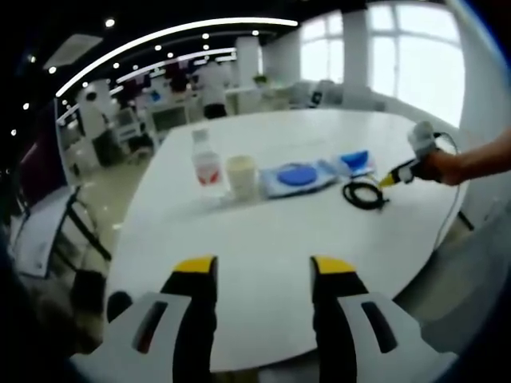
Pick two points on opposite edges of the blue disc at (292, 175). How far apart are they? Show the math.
True span ≈ 10.3 cm
Edge pixels: (277, 175), (316, 175)
Span in pixels = 316 − 277 = 39 px
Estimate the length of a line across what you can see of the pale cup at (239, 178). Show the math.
True span ≈ 6.2 cm
Edge pixels: (229, 179), (257, 177)
Span in pixels = √((257 − 229)² + (179 − 177)²) = 28 px
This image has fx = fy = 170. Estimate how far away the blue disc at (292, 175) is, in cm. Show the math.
Distance from the camera = focal length × true span ÷ span in pixels = 170 × 10.3 ÷ 39 = 44.9 cm
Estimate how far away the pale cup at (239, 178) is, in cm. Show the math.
Distance from the camera = focal length × true span ÷ span in pixels = 170 × 6.2 ÷ 28 = 37.6 cm
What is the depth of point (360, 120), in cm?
98.1
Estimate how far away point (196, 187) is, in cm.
43.2
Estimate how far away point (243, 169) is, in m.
0.343
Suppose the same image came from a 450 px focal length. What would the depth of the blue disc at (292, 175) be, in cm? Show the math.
Distance from the camera = focal length × true span ÷ span in pixels = 450 × 10.3 ÷ 39 = 118.8 cm
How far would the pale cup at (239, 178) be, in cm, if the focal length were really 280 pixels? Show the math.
Distance from the camera = focal length × true span ÷ span in pixels = 280 × 6.2 ÷ 28 = 62.0 cm
